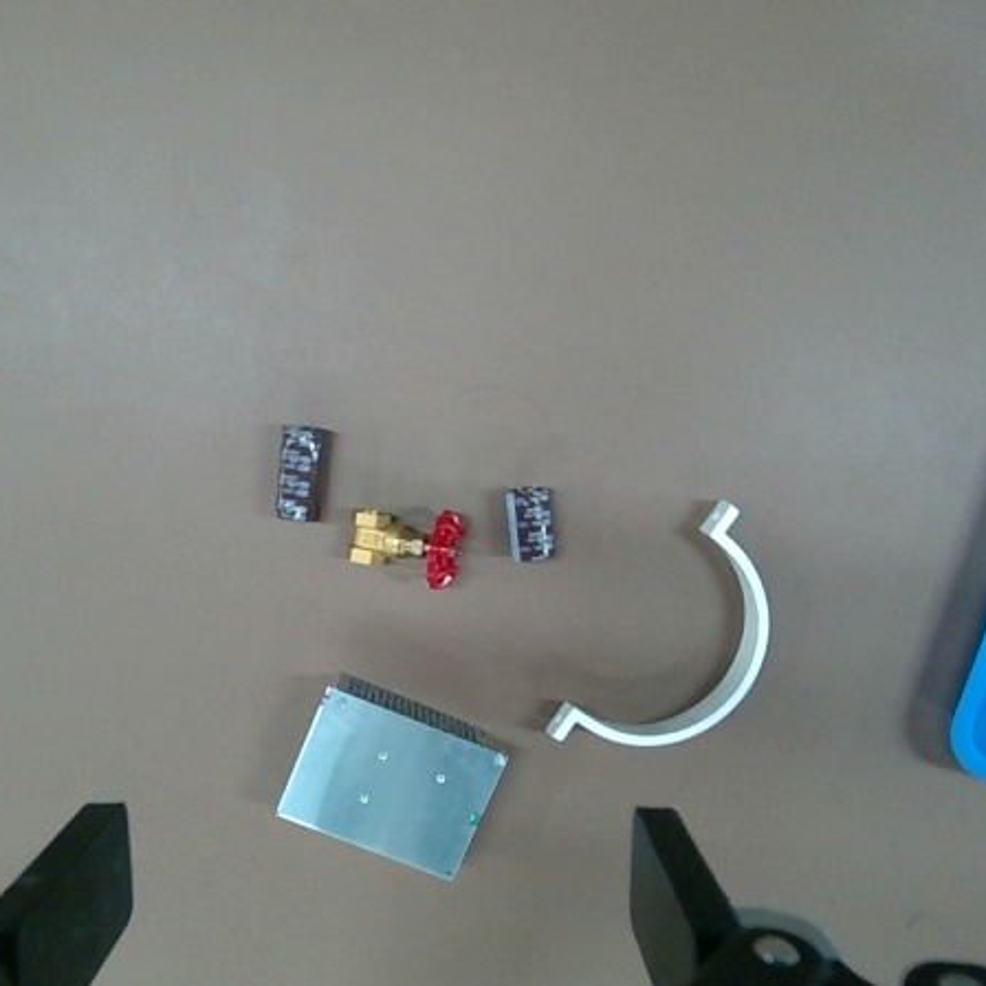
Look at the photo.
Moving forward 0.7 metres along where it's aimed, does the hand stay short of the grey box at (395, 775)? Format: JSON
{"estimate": false}
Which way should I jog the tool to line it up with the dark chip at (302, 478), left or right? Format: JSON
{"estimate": "left"}
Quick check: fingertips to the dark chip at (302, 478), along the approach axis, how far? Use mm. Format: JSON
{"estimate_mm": 395}
